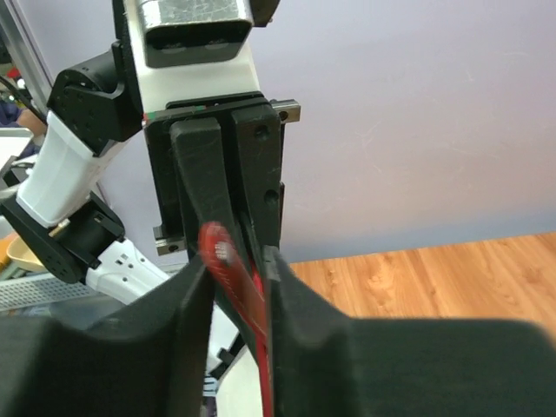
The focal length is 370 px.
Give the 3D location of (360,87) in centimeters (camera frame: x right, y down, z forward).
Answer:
(13.1, -19.5, 60.6)

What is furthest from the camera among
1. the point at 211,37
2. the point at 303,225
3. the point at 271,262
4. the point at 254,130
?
the point at 303,225

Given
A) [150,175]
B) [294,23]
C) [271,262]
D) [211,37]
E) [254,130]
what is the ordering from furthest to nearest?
[150,175] → [294,23] → [254,130] → [211,37] → [271,262]

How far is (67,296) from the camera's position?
72.0 centimetres

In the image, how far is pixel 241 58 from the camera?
180mm

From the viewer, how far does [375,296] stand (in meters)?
0.678

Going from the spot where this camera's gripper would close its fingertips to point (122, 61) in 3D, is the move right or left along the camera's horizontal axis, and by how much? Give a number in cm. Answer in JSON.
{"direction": "left", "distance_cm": 8.8}

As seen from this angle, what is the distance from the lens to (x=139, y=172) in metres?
0.672

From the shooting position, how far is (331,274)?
0.734 m

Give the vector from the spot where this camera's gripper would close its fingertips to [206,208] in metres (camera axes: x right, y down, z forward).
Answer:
(-0.019, -0.019, 0.025)

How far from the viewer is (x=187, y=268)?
0.384 feet

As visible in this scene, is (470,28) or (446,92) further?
(446,92)

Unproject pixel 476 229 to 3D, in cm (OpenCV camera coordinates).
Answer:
(40.5, 4.3, 78.7)

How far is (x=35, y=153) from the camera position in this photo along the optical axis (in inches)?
18.50

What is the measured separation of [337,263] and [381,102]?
1.044ft

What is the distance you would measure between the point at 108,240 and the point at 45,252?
69mm

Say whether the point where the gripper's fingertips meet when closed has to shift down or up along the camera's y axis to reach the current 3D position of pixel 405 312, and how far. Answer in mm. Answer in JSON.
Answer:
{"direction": "down", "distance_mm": 157}

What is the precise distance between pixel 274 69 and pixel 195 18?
472mm

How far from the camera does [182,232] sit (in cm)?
22.3

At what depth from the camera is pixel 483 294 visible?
2.151 ft

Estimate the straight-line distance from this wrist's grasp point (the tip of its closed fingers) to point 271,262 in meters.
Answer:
0.029

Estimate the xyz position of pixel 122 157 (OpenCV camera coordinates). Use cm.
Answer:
(-28.0, -9.1, 65.3)

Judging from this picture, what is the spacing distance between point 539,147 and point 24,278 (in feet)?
3.155

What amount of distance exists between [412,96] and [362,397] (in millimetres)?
657

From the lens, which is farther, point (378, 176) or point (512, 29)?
point (378, 176)

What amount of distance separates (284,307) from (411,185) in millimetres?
683
